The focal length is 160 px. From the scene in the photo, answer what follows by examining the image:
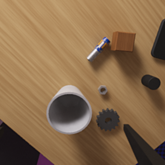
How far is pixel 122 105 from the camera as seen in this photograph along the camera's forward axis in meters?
0.337

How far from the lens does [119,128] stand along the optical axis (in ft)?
1.144

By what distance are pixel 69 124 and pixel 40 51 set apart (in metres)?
0.143

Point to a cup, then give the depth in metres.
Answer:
(69, 111), 0.312 metres

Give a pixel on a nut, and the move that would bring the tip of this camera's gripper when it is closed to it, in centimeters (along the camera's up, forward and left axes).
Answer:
(104,91), offset (2.2, 17.8, -5.9)

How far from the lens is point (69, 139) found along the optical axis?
1.136 feet

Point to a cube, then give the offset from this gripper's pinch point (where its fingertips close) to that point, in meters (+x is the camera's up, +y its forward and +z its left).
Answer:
(122, 41), offset (0.109, 0.132, -0.084)

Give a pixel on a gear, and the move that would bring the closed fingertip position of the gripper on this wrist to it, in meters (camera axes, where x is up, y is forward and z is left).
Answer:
(106, 115), offset (-0.025, 0.185, -0.065)

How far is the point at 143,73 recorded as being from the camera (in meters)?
0.325

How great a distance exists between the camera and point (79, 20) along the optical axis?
0.294 metres

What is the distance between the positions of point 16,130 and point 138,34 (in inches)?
12.08

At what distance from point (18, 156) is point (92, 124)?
1.879 ft

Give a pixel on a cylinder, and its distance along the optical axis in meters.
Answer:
(150,82), 0.298 meters

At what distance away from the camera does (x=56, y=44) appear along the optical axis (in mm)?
301

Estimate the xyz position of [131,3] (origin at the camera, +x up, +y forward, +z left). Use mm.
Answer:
(140, 294, -88)

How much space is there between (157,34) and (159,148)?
0.640 metres

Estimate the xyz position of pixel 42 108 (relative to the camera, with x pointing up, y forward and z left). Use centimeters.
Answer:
(-5.2, 32.6, 8.0)

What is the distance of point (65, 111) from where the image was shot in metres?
0.310

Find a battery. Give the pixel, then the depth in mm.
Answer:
(98,49), 294 mm

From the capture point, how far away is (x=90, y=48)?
0.307 meters
